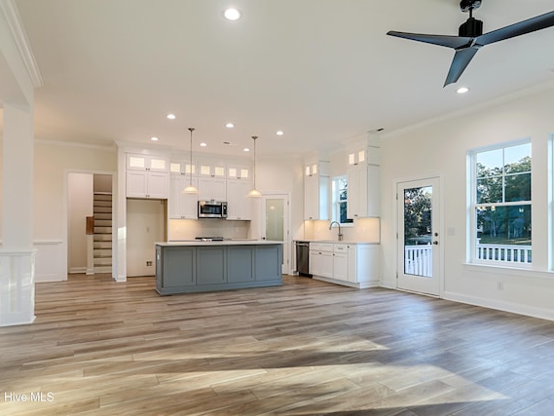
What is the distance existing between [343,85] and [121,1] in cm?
276

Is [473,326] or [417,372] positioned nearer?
[417,372]

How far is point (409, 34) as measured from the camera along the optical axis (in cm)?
278

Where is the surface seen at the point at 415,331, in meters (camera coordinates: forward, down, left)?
(3.92, 1.40, -1.57)

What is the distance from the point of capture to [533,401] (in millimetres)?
2374

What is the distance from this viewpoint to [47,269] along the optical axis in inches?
297

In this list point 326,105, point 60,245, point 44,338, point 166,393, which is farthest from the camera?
point 60,245

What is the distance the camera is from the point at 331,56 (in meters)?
3.78

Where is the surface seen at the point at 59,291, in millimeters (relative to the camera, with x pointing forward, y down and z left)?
(6327, 1536, 3982)

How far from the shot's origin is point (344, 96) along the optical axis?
16.4 feet

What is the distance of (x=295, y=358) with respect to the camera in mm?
3147

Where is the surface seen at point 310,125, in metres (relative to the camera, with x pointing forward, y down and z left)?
(6.41, -1.54, -0.61)

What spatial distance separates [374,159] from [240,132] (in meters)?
2.78

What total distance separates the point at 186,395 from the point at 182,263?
3.94 m

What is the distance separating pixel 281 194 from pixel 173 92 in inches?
182

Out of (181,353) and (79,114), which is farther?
(79,114)

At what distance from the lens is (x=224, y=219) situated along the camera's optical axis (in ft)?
29.6

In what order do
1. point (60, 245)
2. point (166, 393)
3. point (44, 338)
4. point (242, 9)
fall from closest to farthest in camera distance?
point (166, 393) < point (242, 9) < point (44, 338) < point (60, 245)

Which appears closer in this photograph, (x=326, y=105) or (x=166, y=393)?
(x=166, y=393)

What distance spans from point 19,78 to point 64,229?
189 inches

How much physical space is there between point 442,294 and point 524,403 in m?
3.59

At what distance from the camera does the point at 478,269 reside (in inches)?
207

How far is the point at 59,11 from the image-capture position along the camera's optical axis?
2988 millimetres
